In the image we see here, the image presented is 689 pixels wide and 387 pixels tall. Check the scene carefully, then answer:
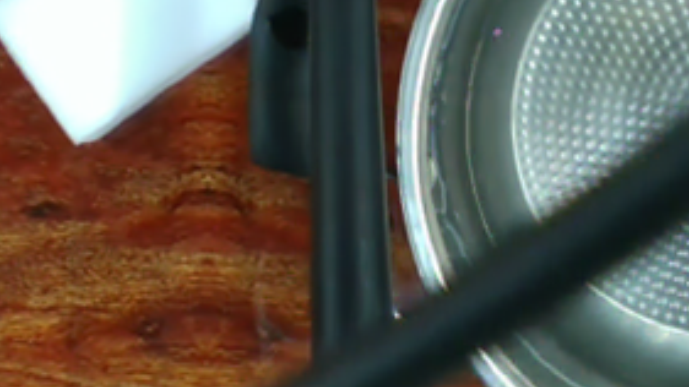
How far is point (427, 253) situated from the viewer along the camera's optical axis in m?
0.398

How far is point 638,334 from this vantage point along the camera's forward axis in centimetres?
47.6

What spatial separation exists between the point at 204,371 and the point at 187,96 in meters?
0.127

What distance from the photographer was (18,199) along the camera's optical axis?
1.672 feet

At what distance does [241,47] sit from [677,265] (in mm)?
213

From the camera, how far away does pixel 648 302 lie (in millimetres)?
478

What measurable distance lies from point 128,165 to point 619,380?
0.768 feet

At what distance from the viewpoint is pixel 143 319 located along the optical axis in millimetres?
513

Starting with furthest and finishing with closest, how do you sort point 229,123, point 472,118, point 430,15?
point 229,123 > point 472,118 > point 430,15

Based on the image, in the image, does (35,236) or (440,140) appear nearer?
(440,140)

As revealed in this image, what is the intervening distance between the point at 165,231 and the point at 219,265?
1.15 inches

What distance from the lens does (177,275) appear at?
0.508 meters

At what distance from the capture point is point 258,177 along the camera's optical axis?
19.64 inches

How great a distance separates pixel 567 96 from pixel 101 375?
0.812 ft

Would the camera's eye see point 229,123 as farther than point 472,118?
Yes

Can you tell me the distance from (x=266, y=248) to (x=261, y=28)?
14.9cm

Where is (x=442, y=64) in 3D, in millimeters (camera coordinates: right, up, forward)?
(36, 48, 406)

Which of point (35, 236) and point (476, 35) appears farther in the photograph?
point (35, 236)

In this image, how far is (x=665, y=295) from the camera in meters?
0.477

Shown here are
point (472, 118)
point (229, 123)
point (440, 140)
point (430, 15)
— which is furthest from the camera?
point (229, 123)

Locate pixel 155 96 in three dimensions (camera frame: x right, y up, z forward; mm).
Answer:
(-83, 43, 487)

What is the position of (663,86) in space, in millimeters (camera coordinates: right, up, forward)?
(135, 45, 465)

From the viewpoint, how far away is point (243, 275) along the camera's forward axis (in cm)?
50.6
